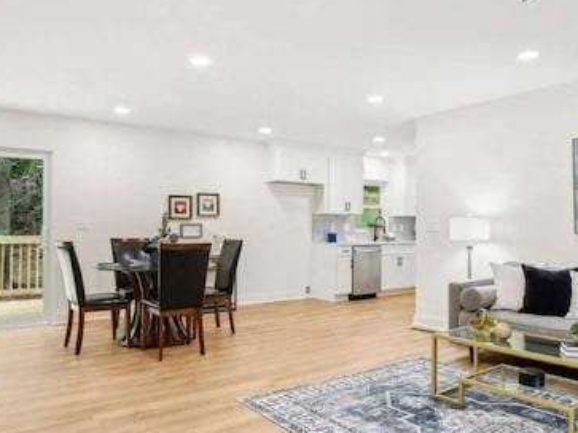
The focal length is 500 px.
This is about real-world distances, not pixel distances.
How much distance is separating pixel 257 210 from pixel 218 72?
11.3 feet

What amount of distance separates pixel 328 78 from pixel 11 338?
401 cm

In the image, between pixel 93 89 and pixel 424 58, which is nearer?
pixel 424 58

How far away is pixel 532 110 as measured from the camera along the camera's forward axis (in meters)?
4.64

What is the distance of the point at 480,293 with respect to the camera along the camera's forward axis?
418 cm

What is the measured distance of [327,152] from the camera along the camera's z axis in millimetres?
8011

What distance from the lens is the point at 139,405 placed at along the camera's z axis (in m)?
3.19

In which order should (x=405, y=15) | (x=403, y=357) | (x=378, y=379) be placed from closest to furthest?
1. (x=405, y=15)
2. (x=378, y=379)
3. (x=403, y=357)

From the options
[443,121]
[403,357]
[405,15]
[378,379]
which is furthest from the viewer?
[443,121]

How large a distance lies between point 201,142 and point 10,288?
9.64ft

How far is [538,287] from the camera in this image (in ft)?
13.1

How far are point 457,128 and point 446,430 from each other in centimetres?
351

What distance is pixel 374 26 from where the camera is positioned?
322 cm

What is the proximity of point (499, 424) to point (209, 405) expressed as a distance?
173 cm

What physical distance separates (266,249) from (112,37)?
14.6 feet

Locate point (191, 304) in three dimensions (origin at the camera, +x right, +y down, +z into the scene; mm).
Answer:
(-850, 787, 4479)

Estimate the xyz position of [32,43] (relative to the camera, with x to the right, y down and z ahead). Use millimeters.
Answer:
(-1781, -1203, 3638)

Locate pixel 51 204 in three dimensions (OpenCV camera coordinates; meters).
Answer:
(-2.71, -0.13, 5.91)

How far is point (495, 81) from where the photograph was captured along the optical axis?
4.32m

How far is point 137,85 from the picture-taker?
466 cm

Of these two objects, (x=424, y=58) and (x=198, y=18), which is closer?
(x=198, y=18)

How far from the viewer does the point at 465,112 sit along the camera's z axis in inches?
206

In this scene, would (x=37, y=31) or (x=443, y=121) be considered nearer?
(x=37, y=31)
